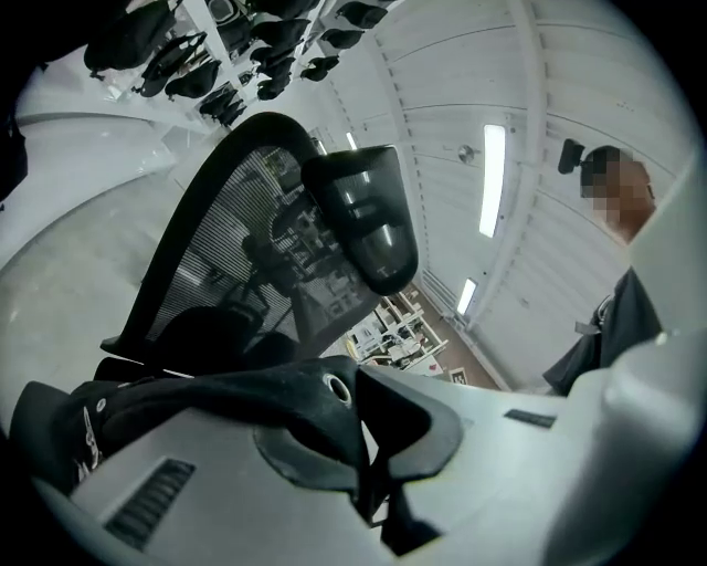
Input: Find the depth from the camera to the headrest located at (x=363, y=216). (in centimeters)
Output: 28.8 cm from the camera.
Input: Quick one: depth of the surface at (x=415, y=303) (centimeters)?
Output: I'd estimate 464.8 cm.
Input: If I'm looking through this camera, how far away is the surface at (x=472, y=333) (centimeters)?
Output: About 374.3 cm from the camera.
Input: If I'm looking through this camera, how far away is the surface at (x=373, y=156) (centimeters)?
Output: The surface at (x=373, y=156) sits about 20.3 cm away.
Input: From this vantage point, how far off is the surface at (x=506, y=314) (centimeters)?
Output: 240.5 cm.
